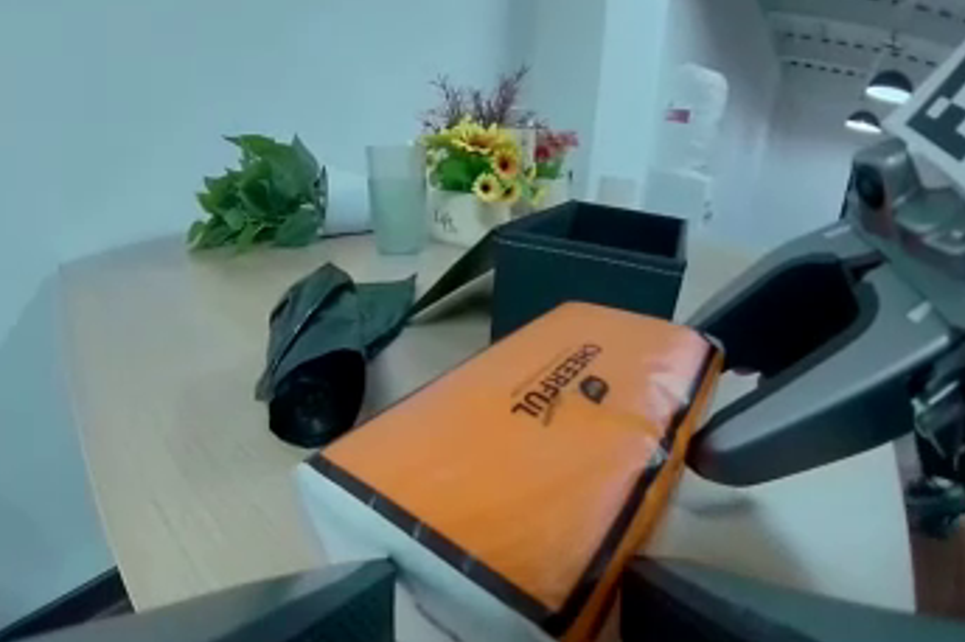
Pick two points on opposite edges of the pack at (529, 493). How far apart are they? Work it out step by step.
Actual size ≈ 7.1 cm
Edge pixels: (380, 415), (636, 549)
Apparent size = √((636 - 380)² + (549 - 415)²) = 289 px
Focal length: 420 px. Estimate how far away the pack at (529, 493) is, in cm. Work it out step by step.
Depth = focal length · actual size / apparent size = 420 · 7.1 / 289 = 10.3 cm
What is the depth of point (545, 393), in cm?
11.5
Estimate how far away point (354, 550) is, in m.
0.098
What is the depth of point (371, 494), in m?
0.092
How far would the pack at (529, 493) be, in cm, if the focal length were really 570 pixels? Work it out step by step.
Depth = focal length · actual size / apparent size = 570 · 7.1 / 289 = 14.0 cm
